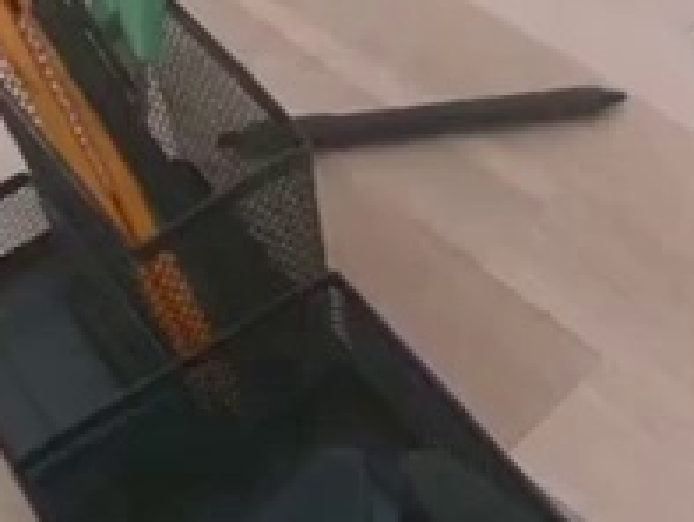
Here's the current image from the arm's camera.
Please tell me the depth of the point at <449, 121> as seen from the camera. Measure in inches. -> Approx. 16.7 in.
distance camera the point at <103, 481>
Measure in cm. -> Approx. 33.4 cm.
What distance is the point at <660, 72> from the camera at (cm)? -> Approx. 43.3 cm.
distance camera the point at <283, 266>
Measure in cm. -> Approx. 33.1 cm.
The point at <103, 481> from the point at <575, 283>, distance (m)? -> Approx. 0.165 m.
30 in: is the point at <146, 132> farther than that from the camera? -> Nope.
